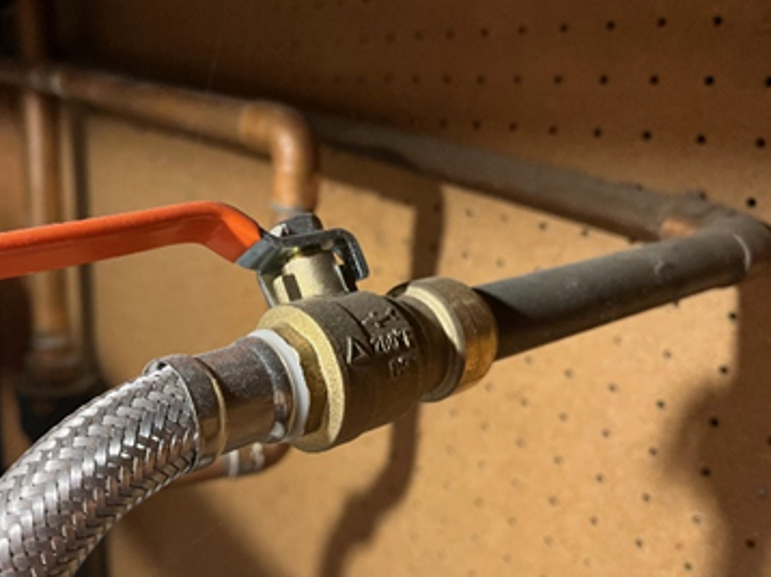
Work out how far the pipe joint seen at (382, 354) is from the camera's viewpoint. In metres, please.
0.355 metres
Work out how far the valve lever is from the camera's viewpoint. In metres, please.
0.343 metres
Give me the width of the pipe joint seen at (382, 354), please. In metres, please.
0.036 metres
